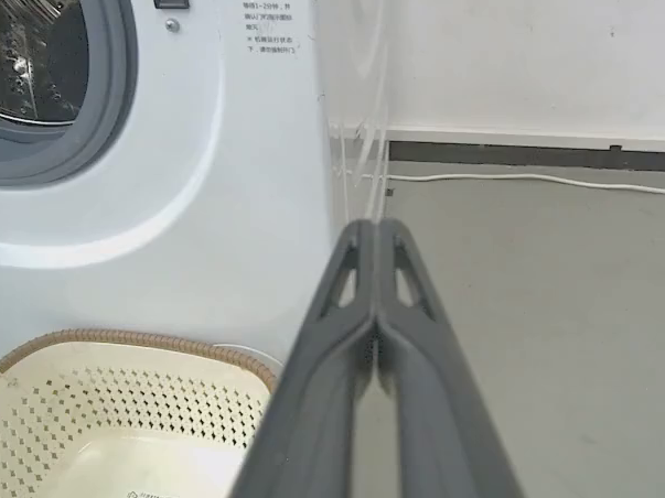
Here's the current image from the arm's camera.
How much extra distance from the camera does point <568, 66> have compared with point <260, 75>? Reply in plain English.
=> The range offset of point <568, 66> beyond point <260, 75> is 46 centimeters.
